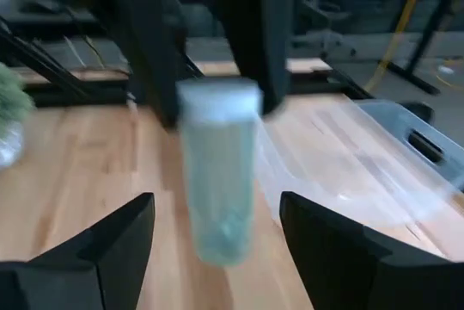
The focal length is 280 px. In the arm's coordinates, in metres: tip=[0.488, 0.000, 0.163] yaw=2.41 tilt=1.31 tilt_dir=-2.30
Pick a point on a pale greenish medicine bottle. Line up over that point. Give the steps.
Pale greenish medicine bottle: pixel (220, 172)
Where the gripper would land: (223, 202)
Gap right in the picture ≈ -0.003 m
Gap up in the picture ≈ -0.008 m, ignoring height (the point only appears above the landing spot because of the viewpoint)
Picture right, in the arm's axes = (cos(yaw), sin(yaw)) = (cos(2.41), sin(2.41)) = (-0.744, 0.668)
Picture up, in the arm's axes = (-sin(yaw), cos(yaw)) = (-0.668, -0.744)
Move = gap right * picture right + gap up * picture up = -0.003 * (-0.744, 0.668) + (-0.008) * (-0.668, -0.744) = (0.008, 0.004) m
New position = tip + move = (0.488, 0.000) + (0.008, 0.004) = (0.496, 0.004) m
Distance to move = sqrt(0.008^2 + 0.004^2) = 0.009 m
Already lined up (within 0.02 m)? 0.009 < 0.02, so yes
